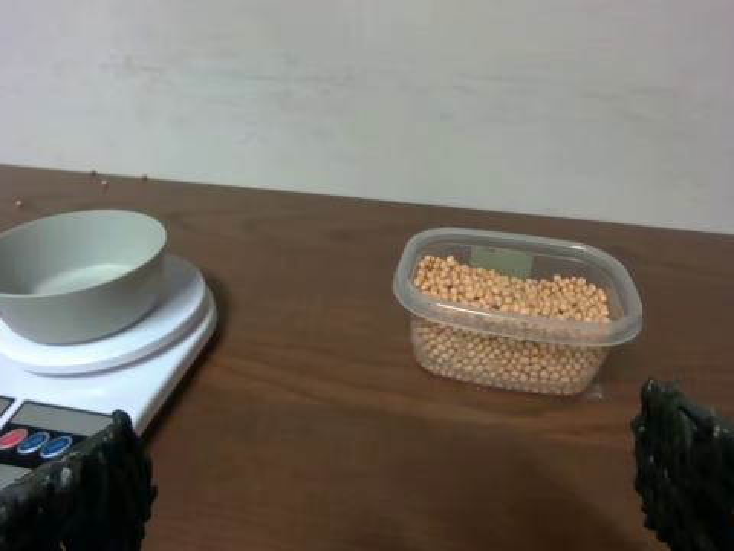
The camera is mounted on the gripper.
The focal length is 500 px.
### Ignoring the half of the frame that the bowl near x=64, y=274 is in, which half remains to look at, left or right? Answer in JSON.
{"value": "right"}

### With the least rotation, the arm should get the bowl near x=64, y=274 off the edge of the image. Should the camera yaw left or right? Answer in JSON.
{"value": "right"}

